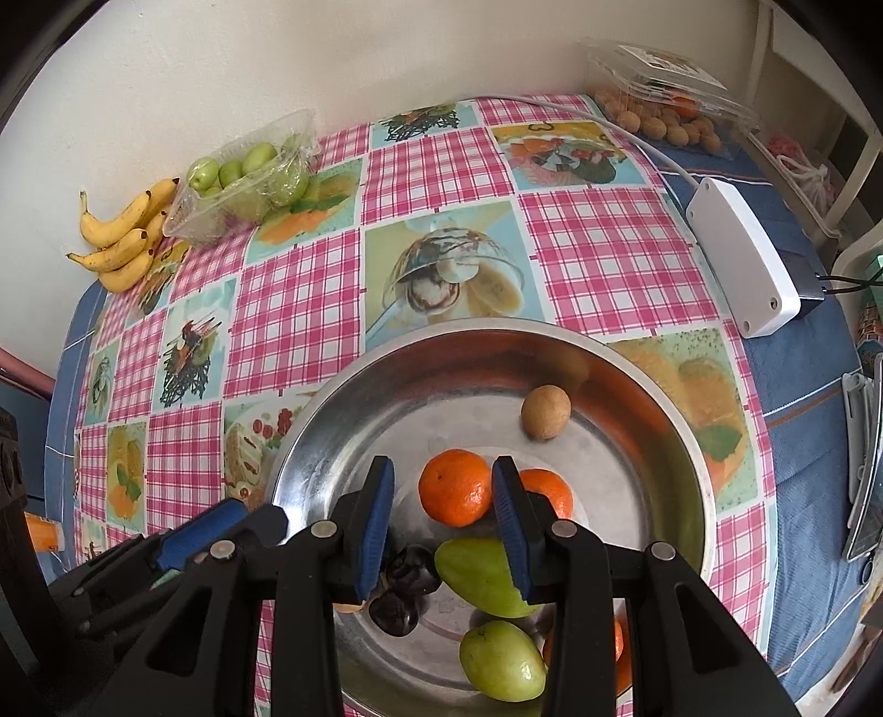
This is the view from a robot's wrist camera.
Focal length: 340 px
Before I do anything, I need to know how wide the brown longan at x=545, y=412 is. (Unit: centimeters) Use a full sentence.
The true width of the brown longan at x=545, y=412 is 2.5 centimeters.

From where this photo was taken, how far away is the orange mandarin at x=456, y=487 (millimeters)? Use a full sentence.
Measured from the camera, the orange mandarin at x=456, y=487 is 145 millimeters away.

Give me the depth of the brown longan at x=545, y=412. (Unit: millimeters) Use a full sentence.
Relative to the camera, the brown longan at x=545, y=412 sits at a depth of 156 millimeters.

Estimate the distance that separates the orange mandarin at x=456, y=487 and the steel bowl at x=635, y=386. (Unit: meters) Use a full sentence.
As the crow flies, the orange mandarin at x=456, y=487 to the steel bowl at x=635, y=386 is 0.097 meters.

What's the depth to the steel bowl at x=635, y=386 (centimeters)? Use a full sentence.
The range from the camera to the steel bowl at x=635, y=386 is 14.2 centimeters.

